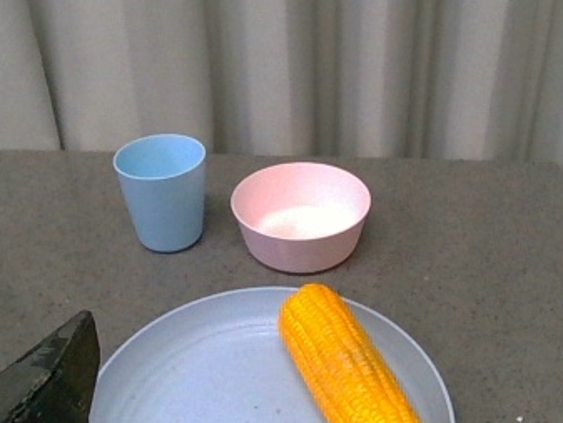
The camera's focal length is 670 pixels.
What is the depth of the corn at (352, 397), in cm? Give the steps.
Physical size ≈ 4.6 cm
Edge pixels: (325, 414), (392, 373)
Apparent size = √((392 - 325)² + (414 - 373)²) = 79 px
Distance from the camera = focal length × physical size / apparent size = 670 × 4.6 / 79 = 39.0 cm
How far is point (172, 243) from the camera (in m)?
0.58
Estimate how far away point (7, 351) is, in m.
0.48
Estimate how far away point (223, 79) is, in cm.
72.2
